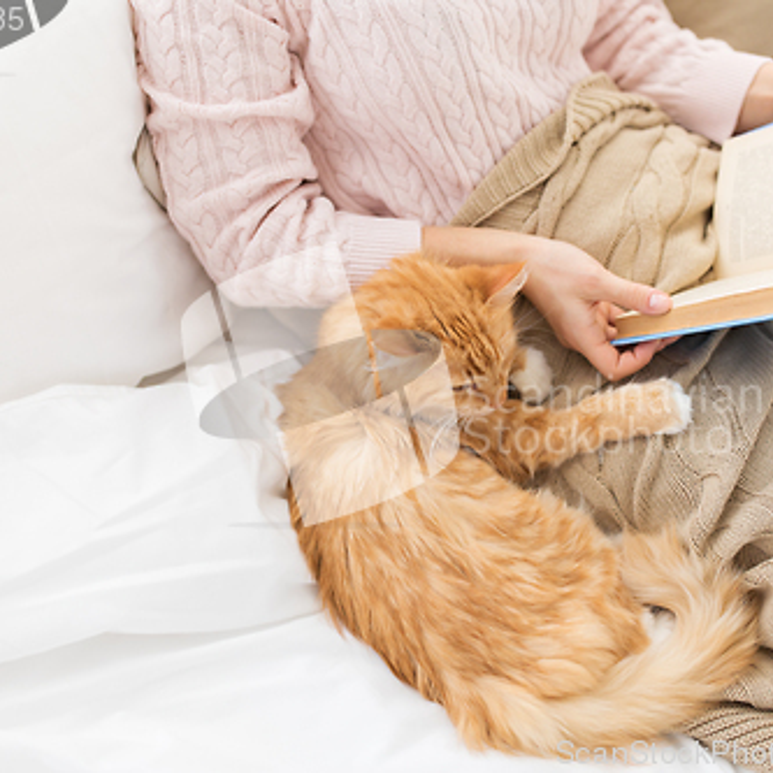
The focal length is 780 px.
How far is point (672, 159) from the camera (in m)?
0.570
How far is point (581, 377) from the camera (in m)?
0.579
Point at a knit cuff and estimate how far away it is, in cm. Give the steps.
Location: (718, 91)
Endpoints: (692, 131), (741, 52)
Apparent span = √((741 − 692)² + (131 − 52)²) = 93 px
True span ≈ 7.4 cm
Distance = focal length × true span / apparent span = 780 × 7.4 / 93 = 62.1 cm
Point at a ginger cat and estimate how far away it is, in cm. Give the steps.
Location: (493, 539)
Endpoints: (326, 316), (655, 734)
Apparent span = √((655 − 326)² + (734 − 316)²) = 532 px
True span ≈ 32.7 cm
Distance = focal length × true span / apparent span = 780 × 32.7 / 532 = 47.9 cm
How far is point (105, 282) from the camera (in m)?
0.493
